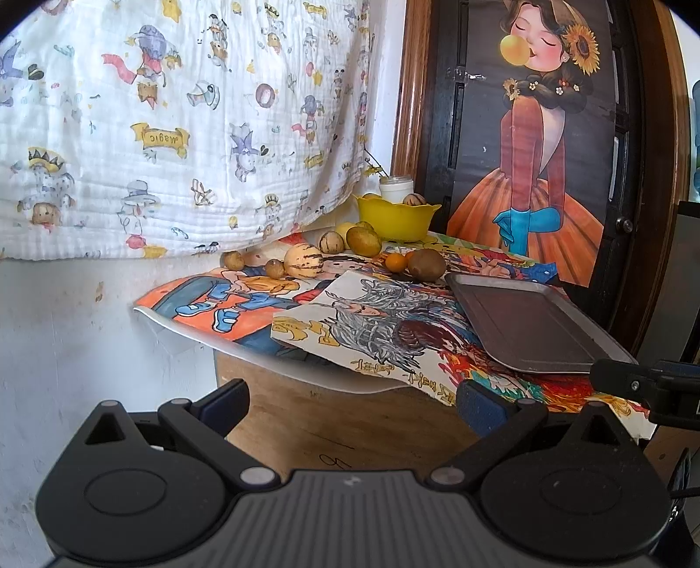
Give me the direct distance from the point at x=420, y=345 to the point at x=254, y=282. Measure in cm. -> Roughly 22.5cm.
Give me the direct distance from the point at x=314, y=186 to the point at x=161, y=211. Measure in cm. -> Roughly 30.7cm.
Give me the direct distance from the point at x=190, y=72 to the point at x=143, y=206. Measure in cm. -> Roughly 14.7cm.
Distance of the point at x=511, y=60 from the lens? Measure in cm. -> Maybe 78.7cm.
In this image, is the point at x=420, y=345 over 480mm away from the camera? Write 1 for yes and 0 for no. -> 0
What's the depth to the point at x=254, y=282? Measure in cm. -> About 38.7cm.
